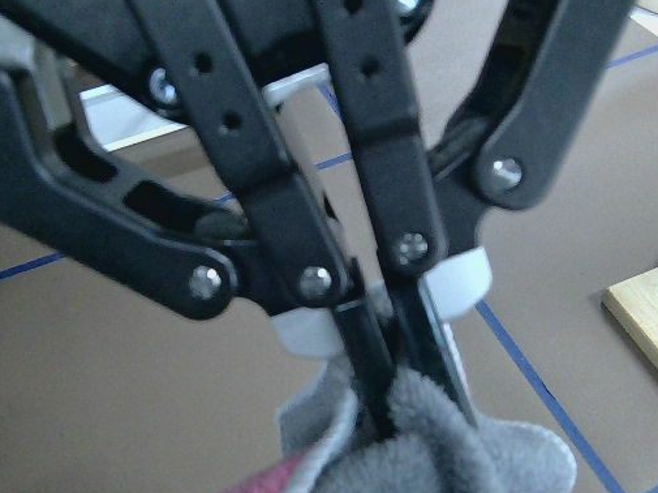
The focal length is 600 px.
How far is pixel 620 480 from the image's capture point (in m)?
0.411

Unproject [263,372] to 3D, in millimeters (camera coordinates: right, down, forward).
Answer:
(-52, 101, 478)

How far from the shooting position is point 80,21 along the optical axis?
3.56 inches

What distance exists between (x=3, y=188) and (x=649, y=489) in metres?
0.447

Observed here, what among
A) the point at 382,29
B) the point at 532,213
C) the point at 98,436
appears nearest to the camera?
the point at 382,29

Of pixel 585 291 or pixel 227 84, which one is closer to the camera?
pixel 227 84

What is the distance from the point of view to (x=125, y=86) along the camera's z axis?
0.095 m

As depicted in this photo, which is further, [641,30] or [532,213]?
[641,30]

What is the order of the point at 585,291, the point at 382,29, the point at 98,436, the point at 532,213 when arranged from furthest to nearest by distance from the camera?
the point at 532,213, the point at 585,291, the point at 98,436, the point at 382,29

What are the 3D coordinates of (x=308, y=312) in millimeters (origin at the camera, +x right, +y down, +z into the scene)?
(-4, 12, 113)

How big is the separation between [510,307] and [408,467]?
41.2 centimetres

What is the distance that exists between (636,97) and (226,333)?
0.511 meters

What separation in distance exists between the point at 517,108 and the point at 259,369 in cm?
41.0

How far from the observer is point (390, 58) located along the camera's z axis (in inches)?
3.55

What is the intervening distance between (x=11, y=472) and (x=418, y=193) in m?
0.455

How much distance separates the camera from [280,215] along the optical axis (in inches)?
3.99

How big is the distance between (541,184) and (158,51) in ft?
0.212

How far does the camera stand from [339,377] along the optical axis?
129 mm

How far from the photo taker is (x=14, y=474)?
437 mm

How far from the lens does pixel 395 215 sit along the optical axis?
0.336ft

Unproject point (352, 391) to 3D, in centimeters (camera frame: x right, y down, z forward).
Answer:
(0.5, 3.0, 12.4)

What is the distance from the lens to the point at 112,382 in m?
0.480

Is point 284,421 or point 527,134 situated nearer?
point 527,134
